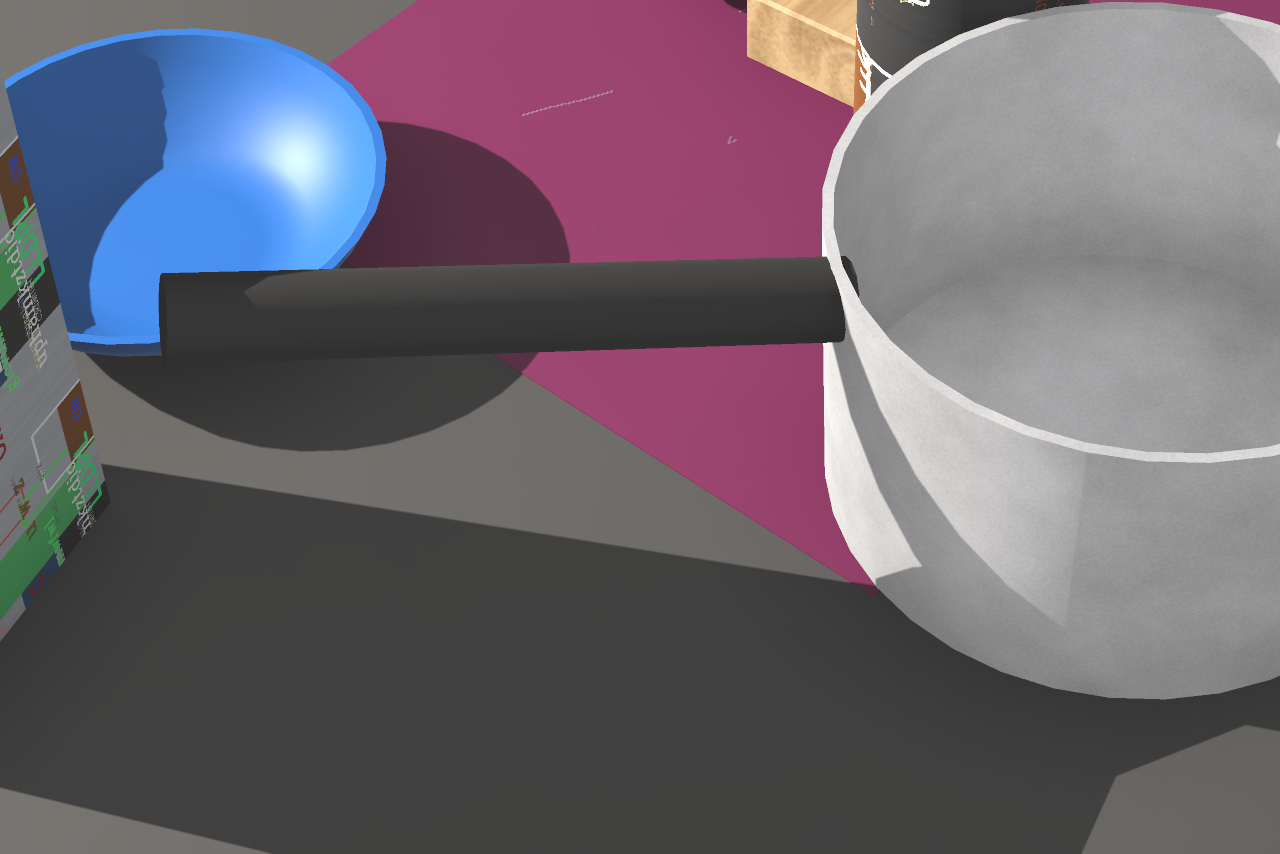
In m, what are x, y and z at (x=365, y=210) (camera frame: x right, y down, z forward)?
(-0.080, -0.063, 0.826)

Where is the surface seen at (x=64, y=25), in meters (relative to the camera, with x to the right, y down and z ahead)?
(-0.190, -0.132, 0.939)

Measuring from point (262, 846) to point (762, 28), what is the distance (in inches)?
12.82

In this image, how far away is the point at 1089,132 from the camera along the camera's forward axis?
81.2 centimetres

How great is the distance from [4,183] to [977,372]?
0.28 meters

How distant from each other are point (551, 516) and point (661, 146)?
154 mm

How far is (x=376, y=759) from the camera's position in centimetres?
73.5

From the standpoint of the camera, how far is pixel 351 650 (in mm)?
759

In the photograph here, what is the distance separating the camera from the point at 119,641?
763mm

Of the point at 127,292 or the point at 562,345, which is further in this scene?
the point at 127,292

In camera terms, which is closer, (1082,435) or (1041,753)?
(1041,753)

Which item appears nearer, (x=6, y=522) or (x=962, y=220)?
(x=6, y=522)

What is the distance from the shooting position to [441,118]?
902mm

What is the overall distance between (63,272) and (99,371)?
4.0 centimetres

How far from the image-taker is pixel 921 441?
704 mm

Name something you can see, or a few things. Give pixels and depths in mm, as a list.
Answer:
- pot [1017,283]: 839 mm

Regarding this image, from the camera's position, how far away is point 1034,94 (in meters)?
0.80

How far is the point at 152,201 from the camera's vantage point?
874 mm
